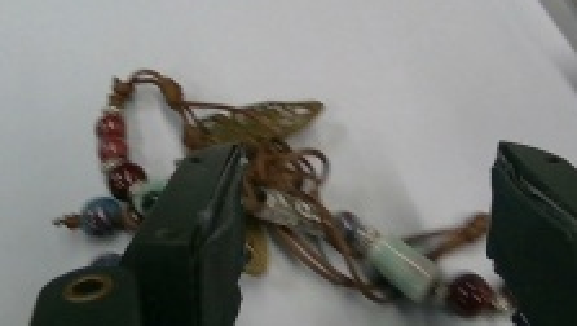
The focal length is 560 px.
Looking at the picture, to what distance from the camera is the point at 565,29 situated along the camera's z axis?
0.532 feet

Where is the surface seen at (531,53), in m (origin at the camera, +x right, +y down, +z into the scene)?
(0.071, -0.032, 0.159)

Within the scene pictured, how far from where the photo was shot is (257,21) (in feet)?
0.57

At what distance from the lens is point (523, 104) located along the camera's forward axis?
151mm

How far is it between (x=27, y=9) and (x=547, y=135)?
0.16m

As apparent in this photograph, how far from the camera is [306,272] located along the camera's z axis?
0.13 meters

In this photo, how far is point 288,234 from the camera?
132mm

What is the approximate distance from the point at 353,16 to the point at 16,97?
0.335 feet

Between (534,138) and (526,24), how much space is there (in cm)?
4.0

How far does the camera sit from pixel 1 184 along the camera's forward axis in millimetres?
154

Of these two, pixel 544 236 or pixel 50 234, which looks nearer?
pixel 544 236

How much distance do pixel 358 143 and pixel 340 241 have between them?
35mm

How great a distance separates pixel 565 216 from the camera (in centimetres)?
7.2

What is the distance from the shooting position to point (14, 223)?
0.15m

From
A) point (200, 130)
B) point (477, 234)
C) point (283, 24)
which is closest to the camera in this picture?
point (477, 234)

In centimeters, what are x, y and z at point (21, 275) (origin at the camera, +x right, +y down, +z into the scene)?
(-6.5, 2.8, 14.2)

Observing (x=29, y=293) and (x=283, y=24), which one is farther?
(x=283, y=24)

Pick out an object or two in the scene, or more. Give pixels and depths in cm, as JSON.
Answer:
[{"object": "gold leaf charm", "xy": [262, 120], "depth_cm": 14.4}]
